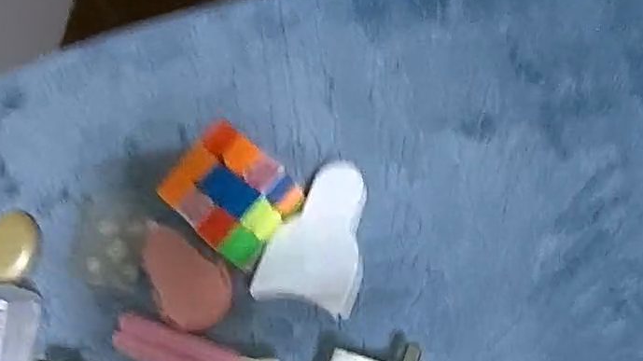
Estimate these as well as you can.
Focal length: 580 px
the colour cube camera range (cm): 28.6
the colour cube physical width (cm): 6.4
